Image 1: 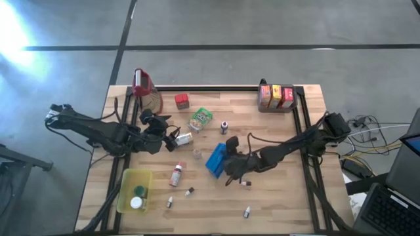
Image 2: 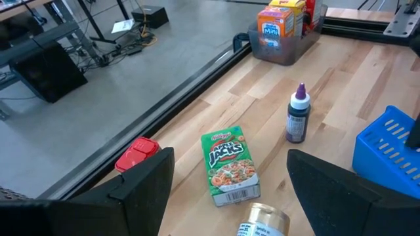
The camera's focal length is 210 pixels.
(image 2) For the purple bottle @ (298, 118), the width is 3 centimetres.
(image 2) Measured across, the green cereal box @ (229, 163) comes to 7 centimetres.
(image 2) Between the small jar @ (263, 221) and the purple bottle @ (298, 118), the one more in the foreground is the small jar.
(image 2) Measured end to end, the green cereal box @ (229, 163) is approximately 12 centimetres.
